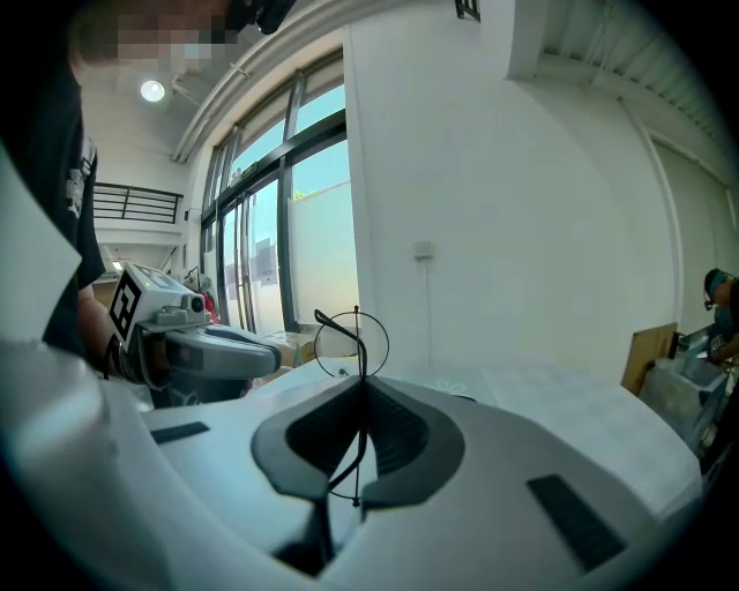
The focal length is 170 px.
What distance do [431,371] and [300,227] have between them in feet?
5.254

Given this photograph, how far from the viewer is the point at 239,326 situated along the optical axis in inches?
81.17

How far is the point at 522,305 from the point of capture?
2.210ft

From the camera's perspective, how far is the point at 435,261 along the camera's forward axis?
823mm

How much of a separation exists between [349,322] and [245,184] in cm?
223.9

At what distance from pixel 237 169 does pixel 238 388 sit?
308.7 cm

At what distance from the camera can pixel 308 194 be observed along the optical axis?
1.524 metres

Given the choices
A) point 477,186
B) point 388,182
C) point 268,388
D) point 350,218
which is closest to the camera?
point 268,388

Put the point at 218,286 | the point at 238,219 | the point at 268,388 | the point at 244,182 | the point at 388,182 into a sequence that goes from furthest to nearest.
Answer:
the point at 218,286 → the point at 238,219 → the point at 244,182 → the point at 388,182 → the point at 268,388

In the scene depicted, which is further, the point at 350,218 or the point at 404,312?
the point at 350,218

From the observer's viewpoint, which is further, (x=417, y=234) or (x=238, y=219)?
(x=238, y=219)

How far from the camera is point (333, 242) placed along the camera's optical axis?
1.430 m

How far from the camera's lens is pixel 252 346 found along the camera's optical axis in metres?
0.132

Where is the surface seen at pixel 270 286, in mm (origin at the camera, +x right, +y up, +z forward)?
(-1064, 48, 1755)

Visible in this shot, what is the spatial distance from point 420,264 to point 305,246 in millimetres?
1148

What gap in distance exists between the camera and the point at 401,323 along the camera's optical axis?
0.911 meters

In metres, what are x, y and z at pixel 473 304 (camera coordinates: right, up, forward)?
(0.514, -0.063, 0.767)

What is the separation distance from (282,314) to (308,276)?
503 mm

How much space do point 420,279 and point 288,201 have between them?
158.5 centimetres

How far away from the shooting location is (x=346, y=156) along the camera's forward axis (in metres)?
1.344

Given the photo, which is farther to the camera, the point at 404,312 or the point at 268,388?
the point at 404,312

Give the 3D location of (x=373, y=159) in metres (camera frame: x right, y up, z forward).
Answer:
(0.033, 0.788, 0.896)

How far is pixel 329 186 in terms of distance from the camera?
142.5cm
